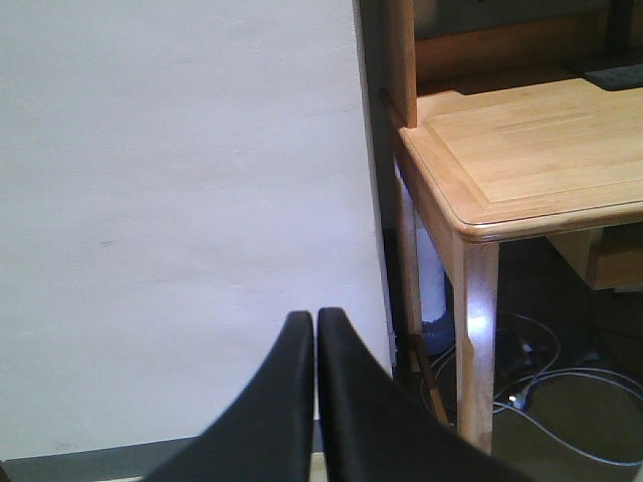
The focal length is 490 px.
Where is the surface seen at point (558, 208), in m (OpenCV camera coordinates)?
(0.251, -0.012, 0.512)

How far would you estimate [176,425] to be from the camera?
107.6 centimetres

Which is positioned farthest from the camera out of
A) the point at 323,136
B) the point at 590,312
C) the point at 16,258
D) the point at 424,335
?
the point at 590,312

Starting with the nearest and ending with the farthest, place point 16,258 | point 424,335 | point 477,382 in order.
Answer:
point 477,382
point 16,258
point 424,335

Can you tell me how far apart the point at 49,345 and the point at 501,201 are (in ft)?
2.79

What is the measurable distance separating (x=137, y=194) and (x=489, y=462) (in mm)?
801

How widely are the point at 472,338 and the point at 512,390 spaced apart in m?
0.72

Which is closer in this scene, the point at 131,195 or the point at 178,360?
the point at 131,195

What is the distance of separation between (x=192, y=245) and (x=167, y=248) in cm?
4.3

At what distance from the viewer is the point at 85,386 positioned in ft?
3.30

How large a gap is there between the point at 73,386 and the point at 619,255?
972 millimetres

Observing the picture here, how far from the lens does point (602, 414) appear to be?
44.56 inches

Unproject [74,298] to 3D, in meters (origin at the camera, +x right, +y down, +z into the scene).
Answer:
(-0.422, 0.141, 0.900)

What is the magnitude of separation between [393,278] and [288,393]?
117.6cm

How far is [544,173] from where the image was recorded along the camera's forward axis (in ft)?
1.89

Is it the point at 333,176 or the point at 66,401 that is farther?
the point at 66,401

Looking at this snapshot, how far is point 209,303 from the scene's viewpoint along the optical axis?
913 mm

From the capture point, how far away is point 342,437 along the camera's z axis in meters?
0.07

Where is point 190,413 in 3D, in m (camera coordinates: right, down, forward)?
(-0.254, 0.407, 1.058)

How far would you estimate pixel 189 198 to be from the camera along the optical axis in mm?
806

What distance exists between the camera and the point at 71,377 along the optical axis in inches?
39.11

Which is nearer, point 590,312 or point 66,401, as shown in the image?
point 66,401

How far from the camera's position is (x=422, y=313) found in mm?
1246
